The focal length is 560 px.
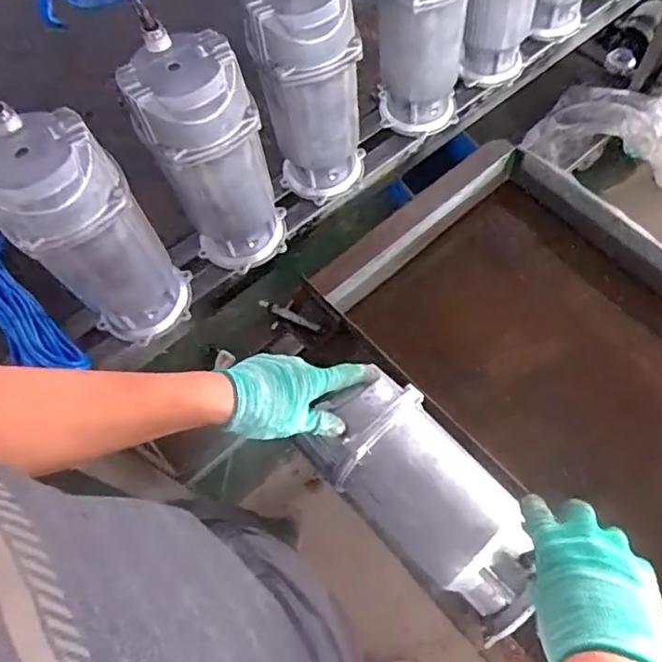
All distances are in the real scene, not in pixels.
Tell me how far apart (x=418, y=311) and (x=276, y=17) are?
1.640ft

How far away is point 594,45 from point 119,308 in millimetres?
2092

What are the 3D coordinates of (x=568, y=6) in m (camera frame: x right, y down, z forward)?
(0.415, -0.567, 0.955)

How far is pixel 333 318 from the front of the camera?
78.0 cm

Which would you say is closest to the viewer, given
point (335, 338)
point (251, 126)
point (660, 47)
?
point (251, 126)

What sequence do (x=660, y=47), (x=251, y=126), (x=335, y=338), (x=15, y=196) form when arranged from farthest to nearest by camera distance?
(x=660, y=47)
(x=335, y=338)
(x=251, y=126)
(x=15, y=196)

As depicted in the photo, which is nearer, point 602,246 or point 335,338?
point 335,338

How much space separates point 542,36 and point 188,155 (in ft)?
2.425

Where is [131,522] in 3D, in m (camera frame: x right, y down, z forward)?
(-0.129, 0.125, 0.377)

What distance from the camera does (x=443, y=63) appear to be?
830 millimetres

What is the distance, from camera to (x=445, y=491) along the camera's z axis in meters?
0.565

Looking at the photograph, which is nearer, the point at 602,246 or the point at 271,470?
the point at 602,246

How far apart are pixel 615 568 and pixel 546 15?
37.07 inches

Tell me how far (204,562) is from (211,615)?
0.046 m

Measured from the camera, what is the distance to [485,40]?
917mm

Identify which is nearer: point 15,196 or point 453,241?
point 15,196

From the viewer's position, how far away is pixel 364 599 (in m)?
1.391

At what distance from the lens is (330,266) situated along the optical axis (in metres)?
0.843

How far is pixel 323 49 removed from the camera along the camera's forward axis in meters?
0.669

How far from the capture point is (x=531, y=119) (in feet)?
6.482

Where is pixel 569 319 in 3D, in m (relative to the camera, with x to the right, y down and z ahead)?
(0.395, -0.019, 0.904)

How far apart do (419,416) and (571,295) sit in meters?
0.452

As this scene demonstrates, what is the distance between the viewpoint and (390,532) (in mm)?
586
